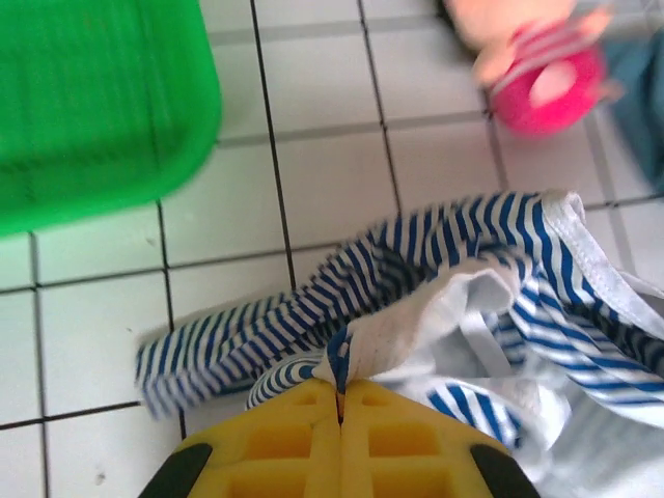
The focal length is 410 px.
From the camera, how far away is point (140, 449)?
0.306 metres

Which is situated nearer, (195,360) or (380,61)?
(195,360)

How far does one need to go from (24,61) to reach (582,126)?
0.497 metres

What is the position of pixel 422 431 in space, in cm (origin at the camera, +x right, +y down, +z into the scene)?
(1.6, 3.1, 7.0)

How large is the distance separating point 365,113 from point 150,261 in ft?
0.729

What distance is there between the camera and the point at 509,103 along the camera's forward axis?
0.334 m

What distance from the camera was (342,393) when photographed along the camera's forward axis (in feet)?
0.270

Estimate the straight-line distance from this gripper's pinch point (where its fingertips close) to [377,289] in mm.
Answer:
222

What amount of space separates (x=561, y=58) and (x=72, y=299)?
42.0 centimetres

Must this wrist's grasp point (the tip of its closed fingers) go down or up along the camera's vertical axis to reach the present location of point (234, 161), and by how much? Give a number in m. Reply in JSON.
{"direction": "up", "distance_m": 0.110}

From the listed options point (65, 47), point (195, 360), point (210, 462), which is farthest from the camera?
point (65, 47)

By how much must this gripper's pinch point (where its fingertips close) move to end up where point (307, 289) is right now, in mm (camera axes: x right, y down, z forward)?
(-19, -4, 233)

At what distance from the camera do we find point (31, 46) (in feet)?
1.122

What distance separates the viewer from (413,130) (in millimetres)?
367

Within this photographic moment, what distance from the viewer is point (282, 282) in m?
0.335

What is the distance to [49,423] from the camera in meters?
0.303

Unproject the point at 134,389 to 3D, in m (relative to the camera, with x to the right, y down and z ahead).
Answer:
(-0.150, 0.106, 0.312)

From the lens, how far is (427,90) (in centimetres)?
37.4

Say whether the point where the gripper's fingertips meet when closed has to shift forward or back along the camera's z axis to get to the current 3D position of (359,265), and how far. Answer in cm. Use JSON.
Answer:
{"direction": "forward", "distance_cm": 22.6}

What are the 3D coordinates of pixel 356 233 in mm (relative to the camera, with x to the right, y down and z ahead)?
(22, -15, 347)

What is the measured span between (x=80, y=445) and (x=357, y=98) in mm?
358

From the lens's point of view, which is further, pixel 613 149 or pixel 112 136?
pixel 613 149

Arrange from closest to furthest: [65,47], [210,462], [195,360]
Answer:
[210,462] < [195,360] < [65,47]

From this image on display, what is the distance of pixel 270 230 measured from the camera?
1.118 ft

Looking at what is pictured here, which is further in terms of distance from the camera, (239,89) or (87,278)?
(239,89)

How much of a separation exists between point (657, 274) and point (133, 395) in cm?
45.8

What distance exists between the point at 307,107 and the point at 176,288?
190 mm
